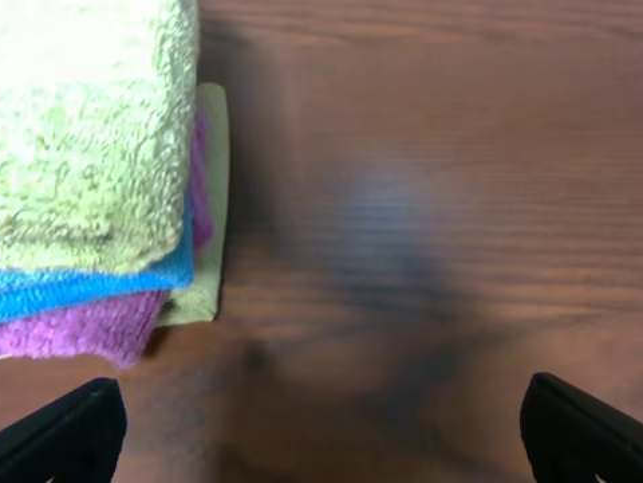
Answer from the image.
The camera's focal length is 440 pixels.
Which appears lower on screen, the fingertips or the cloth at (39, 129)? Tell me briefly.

In the picture, the fingertips appear lower than the cloth at (39, 129).

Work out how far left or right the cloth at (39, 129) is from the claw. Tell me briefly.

That's 5.8 cm left.

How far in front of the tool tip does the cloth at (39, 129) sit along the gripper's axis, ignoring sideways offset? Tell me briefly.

About 2.3 cm along the axis.

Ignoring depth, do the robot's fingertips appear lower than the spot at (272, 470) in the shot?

No.

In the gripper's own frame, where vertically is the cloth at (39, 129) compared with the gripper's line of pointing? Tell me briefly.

Shift 5.3 cm up to line up.

